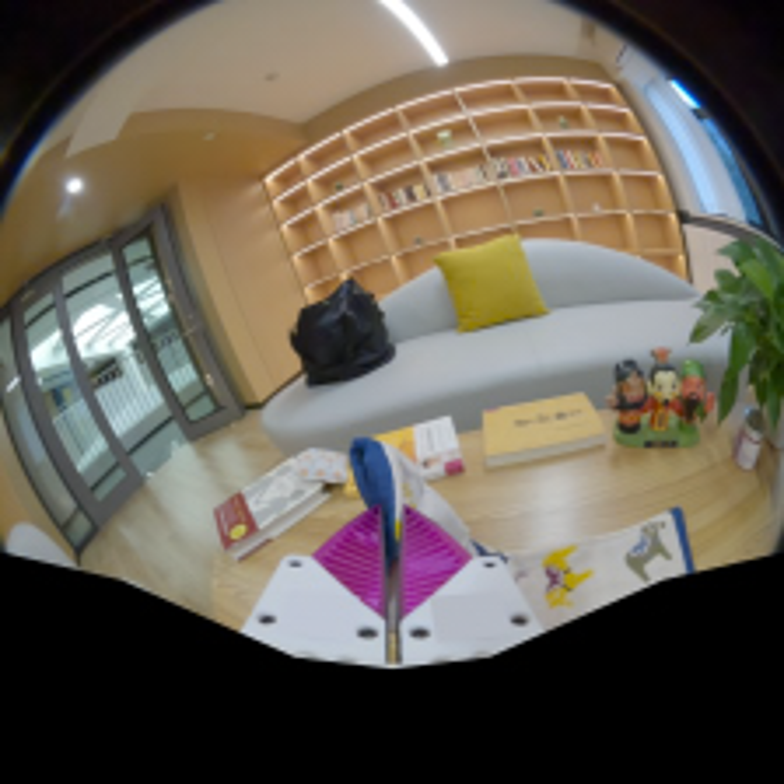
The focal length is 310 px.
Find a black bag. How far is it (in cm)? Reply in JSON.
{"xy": [344, 337], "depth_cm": 109.4}
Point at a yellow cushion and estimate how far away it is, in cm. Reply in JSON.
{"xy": [488, 285], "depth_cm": 118.2}
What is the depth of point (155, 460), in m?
2.328
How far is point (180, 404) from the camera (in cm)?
235.3
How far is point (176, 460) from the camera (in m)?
2.135
